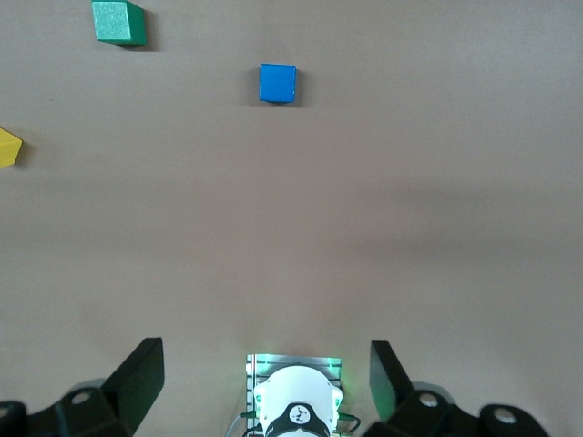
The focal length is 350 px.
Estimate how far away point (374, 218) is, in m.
0.622
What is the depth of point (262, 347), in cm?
72.0
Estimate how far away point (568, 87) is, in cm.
54.4
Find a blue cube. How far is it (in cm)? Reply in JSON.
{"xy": [278, 82], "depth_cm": 50.1}
